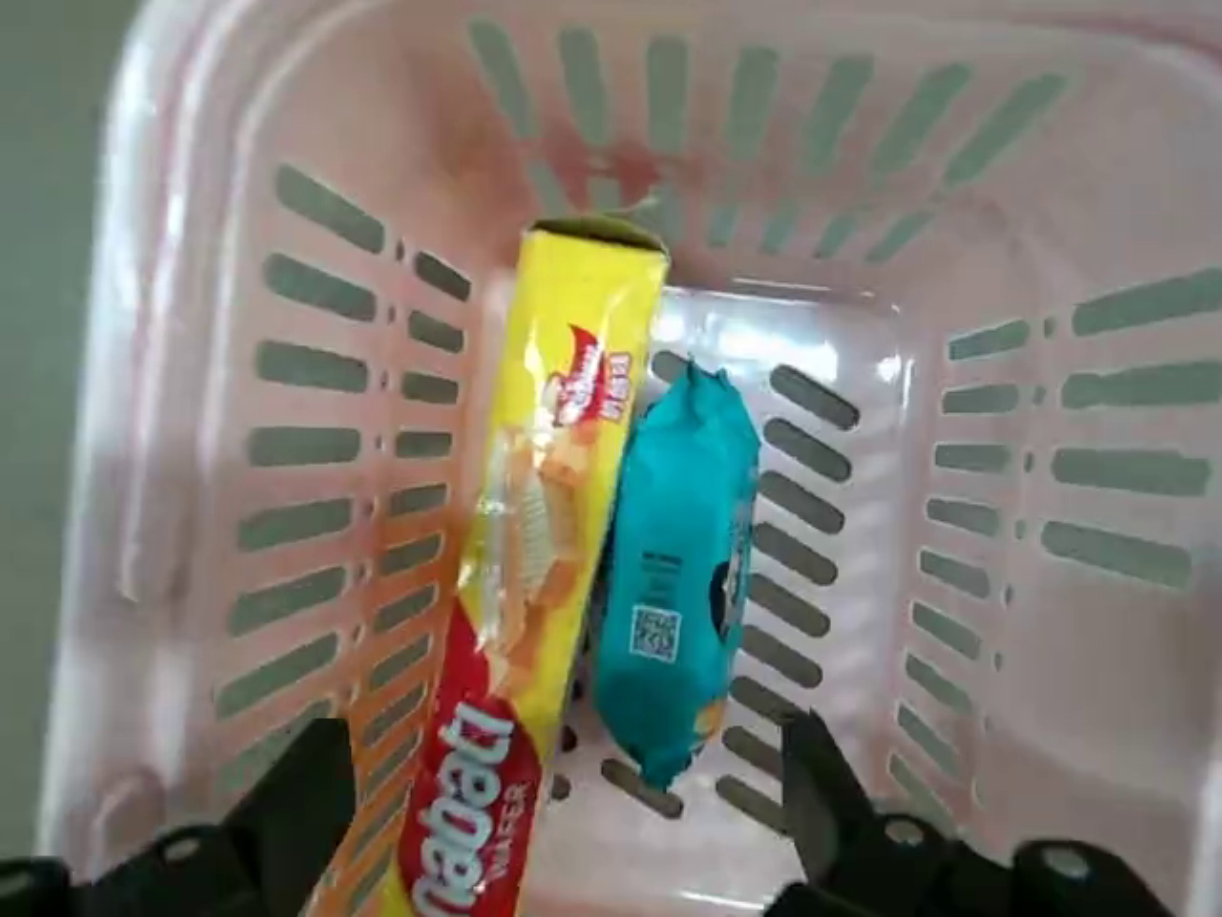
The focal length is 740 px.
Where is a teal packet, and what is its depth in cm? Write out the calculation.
Location: (690, 478)
Edges: (650, 785), (704, 374)
Span in the image = √((704 - 650)² + (785 - 374)²) = 415 px
True span ≈ 12.1 cm
Distance from the camera = focal length × true span / span in the image = 740 × 12.1 / 415 = 21.6 cm
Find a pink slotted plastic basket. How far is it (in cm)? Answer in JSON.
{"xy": [936, 214], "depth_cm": 18.7}
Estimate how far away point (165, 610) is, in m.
0.124
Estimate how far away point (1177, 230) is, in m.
0.134
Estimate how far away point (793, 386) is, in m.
0.254
